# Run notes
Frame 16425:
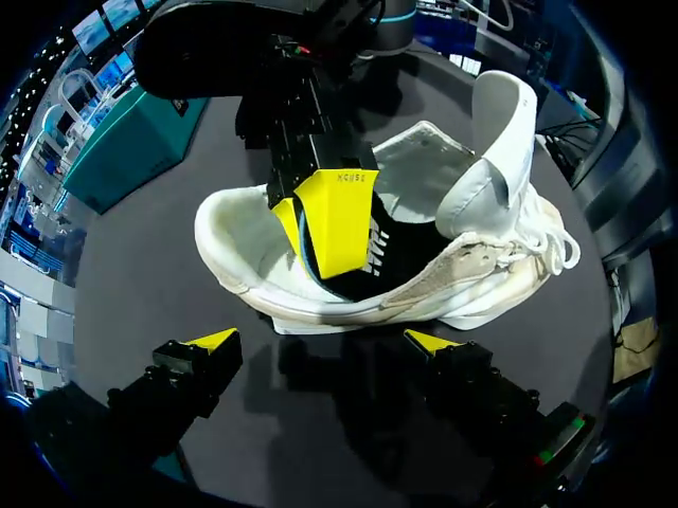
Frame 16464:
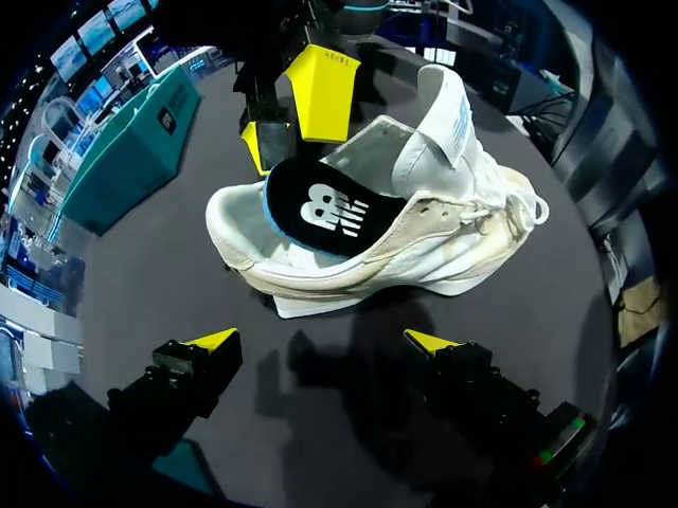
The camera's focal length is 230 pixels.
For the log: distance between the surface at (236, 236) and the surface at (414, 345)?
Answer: approximately 10.1 centimetres
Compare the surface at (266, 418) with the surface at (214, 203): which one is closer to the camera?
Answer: the surface at (214, 203)
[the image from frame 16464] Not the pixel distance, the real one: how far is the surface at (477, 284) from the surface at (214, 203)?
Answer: approximately 21.8 centimetres
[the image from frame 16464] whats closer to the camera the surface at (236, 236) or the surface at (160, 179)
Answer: the surface at (236, 236)
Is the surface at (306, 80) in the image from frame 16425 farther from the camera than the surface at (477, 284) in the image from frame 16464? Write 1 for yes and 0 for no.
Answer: 0
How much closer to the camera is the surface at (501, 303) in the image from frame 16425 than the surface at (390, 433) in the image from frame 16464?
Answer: 2.4 centimetres
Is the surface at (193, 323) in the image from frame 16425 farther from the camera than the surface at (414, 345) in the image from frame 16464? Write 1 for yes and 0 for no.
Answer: 1
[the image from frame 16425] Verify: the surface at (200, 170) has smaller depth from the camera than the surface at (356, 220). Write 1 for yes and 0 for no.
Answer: 0
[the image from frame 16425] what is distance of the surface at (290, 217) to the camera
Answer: approximately 9.3 centimetres
